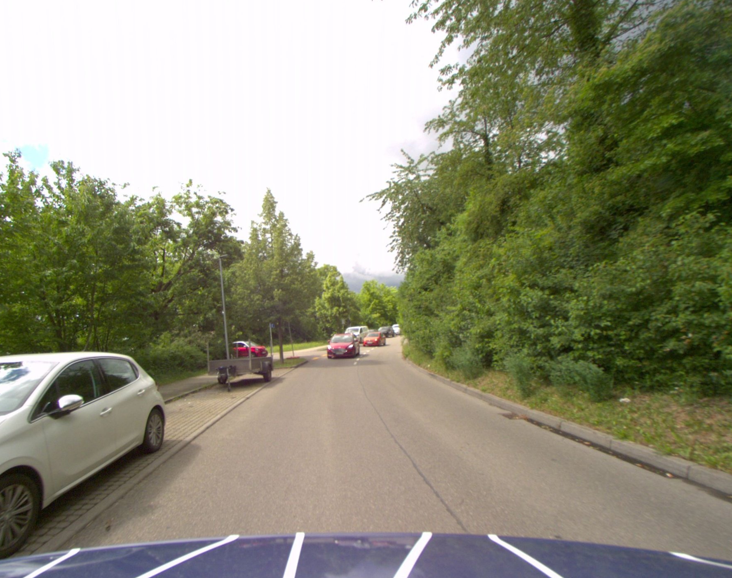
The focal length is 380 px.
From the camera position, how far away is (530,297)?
8100 millimetres

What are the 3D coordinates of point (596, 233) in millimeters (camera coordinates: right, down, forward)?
(4200, -956, 8216)

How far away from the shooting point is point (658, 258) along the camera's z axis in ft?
19.2

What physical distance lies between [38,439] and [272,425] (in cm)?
465

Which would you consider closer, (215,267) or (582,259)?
(582,259)

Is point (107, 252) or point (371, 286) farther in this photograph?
point (371, 286)

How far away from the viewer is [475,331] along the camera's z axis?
10.8 metres

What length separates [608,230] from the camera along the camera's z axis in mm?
7662

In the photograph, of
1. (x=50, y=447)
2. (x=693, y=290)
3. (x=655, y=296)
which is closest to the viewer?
(x=50, y=447)

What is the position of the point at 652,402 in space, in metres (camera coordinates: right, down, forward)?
(4.11, 1.72, 6.16)

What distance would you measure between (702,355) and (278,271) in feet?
52.8

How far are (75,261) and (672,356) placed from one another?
1274cm

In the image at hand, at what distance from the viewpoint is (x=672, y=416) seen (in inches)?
220

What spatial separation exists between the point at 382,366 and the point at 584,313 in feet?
46.6

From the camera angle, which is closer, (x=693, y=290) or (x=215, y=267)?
(x=693, y=290)

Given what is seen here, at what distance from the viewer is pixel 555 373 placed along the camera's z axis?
7.41 meters

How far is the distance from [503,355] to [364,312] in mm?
59630

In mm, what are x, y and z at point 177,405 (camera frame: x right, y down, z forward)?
(-5032, 3041, 8922)

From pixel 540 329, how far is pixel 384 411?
3520mm

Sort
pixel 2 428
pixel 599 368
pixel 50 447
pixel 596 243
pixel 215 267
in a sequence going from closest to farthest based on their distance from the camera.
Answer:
1. pixel 2 428
2. pixel 50 447
3. pixel 599 368
4. pixel 596 243
5. pixel 215 267

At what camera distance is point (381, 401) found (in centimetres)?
988

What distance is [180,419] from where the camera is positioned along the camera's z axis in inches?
286

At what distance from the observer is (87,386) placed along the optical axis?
3.55 metres
